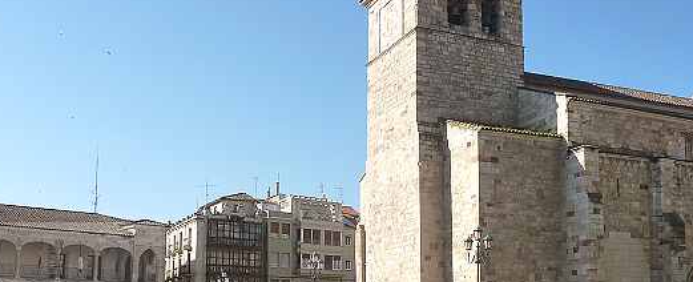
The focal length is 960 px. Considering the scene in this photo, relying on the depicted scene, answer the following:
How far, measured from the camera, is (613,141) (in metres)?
42.9

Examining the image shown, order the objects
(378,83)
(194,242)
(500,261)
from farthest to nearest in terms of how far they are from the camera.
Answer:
(194,242), (378,83), (500,261)

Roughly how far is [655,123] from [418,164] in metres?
11.4

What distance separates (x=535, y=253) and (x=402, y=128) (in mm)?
8789

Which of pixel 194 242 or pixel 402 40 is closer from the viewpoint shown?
pixel 402 40

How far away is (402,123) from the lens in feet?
148

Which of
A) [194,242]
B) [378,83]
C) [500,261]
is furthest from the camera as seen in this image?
[194,242]

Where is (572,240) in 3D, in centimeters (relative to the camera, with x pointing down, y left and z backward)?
(418, -955, -4037)

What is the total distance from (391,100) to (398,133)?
1934mm

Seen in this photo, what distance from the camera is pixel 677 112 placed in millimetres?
48135

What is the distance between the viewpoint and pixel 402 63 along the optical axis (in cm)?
4540

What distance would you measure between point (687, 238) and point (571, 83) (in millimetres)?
11191

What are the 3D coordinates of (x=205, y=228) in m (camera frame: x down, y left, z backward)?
(6.76, 10.93, -74.96)

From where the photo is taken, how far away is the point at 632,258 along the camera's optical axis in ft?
133

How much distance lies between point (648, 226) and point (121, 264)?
39327 millimetres

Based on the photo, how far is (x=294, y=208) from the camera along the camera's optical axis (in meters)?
79.9

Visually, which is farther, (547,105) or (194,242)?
(194,242)

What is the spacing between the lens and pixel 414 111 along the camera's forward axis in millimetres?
43623

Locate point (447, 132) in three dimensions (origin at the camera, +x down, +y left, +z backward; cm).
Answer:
(-39, -454, -4319)

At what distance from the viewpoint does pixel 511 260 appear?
3999cm

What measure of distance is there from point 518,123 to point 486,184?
6.95 metres

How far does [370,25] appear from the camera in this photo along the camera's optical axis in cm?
4964
